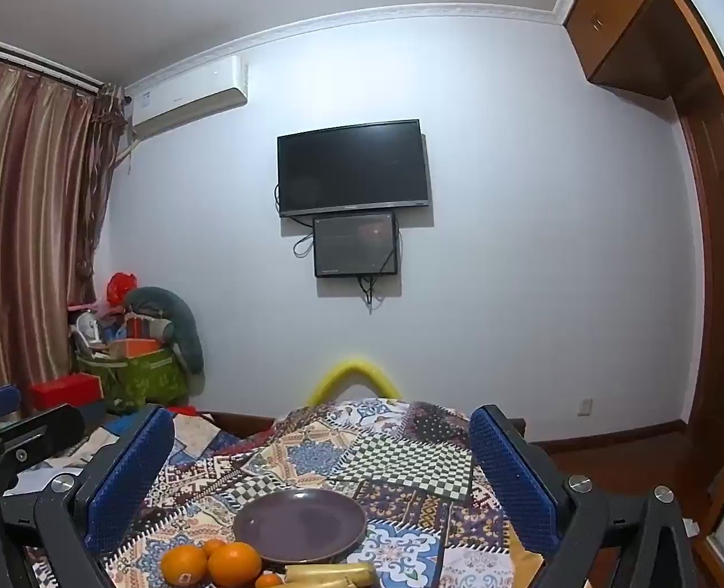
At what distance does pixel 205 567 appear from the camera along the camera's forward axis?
0.949 feet

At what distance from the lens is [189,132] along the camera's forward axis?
1817mm

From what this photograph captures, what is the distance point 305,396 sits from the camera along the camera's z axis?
176.2 centimetres

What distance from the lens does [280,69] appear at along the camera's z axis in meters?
1.70

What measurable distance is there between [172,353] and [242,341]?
419 millimetres

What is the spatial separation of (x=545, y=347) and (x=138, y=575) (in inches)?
69.56

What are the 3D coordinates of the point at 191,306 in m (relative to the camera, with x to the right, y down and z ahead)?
(-0.971, 0.065, 1.841)

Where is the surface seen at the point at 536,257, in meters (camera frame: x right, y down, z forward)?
(0.854, -0.182, 1.549)

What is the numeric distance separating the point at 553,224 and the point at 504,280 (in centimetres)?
39.4

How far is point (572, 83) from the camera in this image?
4.722ft

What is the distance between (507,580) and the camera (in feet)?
0.98

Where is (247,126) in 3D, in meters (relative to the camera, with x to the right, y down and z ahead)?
(-0.620, -0.962, 1.752)

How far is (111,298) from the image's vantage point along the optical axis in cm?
183.1

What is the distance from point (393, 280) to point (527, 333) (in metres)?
0.71

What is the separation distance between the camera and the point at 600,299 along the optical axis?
149.8cm

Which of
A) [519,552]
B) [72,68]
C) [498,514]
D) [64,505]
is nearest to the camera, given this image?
[64,505]

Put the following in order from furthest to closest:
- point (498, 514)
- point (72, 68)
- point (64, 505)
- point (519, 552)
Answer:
point (72, 68), point (498, 514), point (519, 552), point (64, 505)

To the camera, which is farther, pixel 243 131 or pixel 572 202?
pixel 243 131

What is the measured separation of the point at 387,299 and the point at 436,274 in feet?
0.87

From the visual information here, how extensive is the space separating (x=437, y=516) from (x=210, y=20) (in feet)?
7.91

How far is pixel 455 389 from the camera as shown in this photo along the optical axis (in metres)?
1.64

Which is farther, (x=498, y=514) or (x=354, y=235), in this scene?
(x=354, y=235)

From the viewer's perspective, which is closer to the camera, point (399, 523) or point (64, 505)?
point (64, 505)
